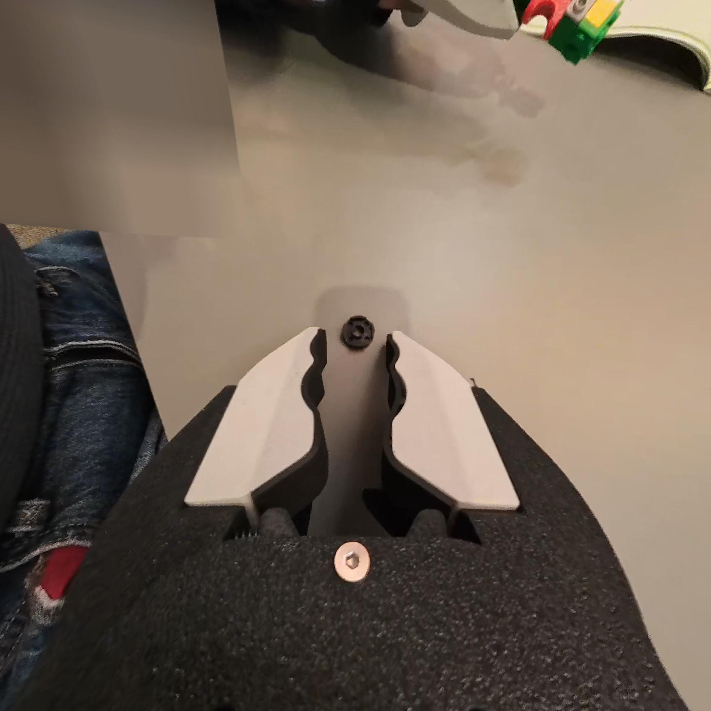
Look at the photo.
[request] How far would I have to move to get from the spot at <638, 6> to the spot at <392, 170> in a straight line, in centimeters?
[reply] Approximately 19.4cm
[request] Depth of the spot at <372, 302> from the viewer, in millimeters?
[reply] Approximately 156mm
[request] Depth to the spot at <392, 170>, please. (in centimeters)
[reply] Approximately 17.6cm
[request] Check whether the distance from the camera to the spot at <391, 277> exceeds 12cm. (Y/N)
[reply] Y
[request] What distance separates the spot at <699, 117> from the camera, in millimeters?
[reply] Approximately 183mm
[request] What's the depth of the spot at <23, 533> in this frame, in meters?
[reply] Approximately 0.139m
